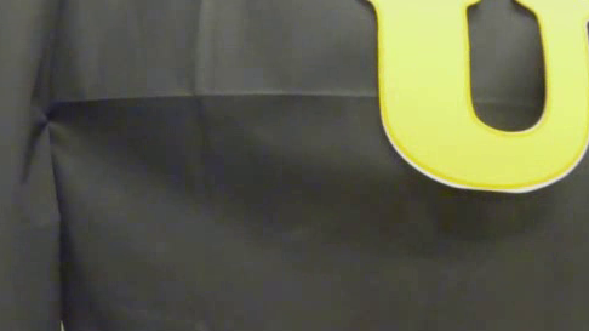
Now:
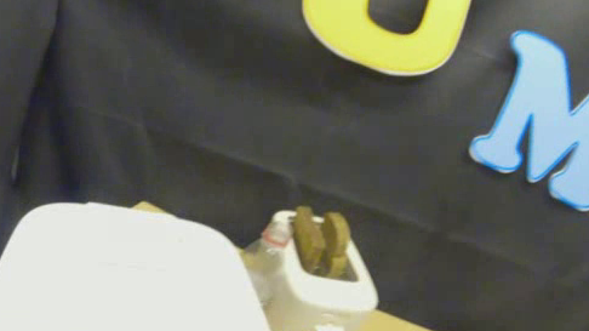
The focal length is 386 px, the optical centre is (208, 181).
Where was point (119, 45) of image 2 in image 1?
[150, 225]
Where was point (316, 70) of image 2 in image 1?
[417, 210]
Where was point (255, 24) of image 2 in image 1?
[322, 170]
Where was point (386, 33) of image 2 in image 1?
[507, 133]
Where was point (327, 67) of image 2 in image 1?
[432, 202]
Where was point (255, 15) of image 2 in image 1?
[319, 156]
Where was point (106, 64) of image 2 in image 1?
[142, 251]
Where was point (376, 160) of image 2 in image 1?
[523, 304]
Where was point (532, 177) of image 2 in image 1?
out of view
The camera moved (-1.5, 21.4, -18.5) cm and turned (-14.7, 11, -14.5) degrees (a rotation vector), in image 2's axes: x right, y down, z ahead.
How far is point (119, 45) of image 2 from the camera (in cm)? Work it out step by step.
In image 1: (150, 225)
Lens distortion: too large to triangulate
Estimated depth ~ 76.2 cm
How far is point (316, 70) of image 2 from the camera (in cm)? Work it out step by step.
In image 1: (417, 210)
Lens distortion: too large to triangulate
Estimated depth ~ 66.4 cm
